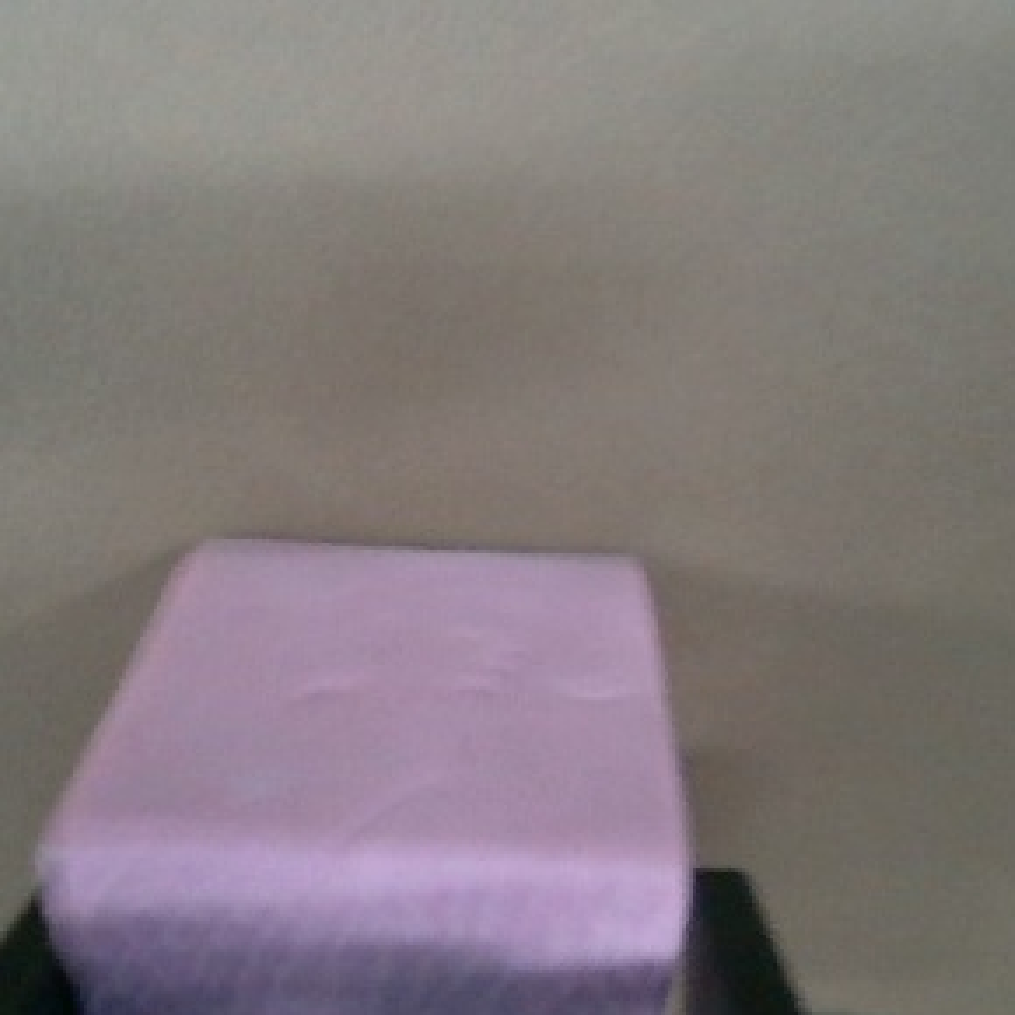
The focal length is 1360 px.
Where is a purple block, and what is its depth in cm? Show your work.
Pixel: (362, 852)
Endpoints: (47, 911), (684, 911)
Span in the image = 684 - 47 = 637 px
Actual span: about 5.9 cm
Depth = focal length * actual span / span in the image = 1360 * 5.9 / 637 = 12.6 cm
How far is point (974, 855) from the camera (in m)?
0.193
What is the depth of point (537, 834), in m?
0.126
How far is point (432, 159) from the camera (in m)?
0.158
